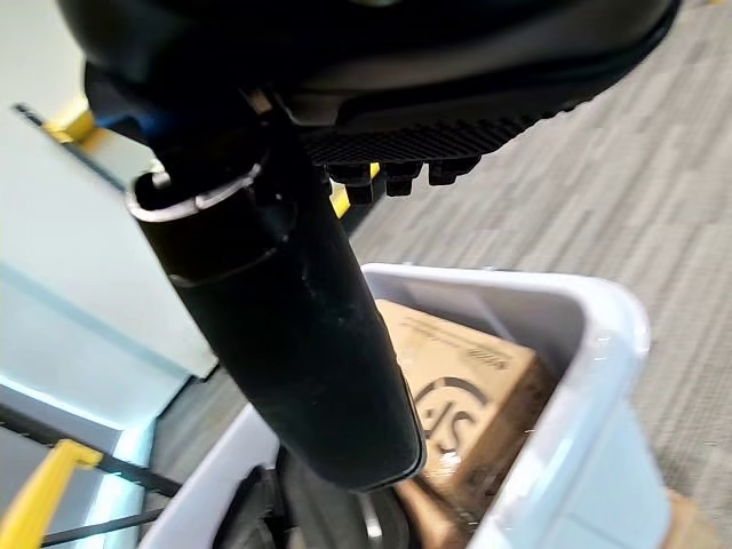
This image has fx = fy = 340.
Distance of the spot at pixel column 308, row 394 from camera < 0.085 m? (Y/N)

Y.

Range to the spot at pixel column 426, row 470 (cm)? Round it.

29 cm.

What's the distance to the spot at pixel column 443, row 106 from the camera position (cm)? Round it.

5 cm.

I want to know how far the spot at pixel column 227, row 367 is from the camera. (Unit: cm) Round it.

6 cm.

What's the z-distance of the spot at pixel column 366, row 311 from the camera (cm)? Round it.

7 cm.

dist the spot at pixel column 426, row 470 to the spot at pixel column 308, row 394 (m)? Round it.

0.27 m.

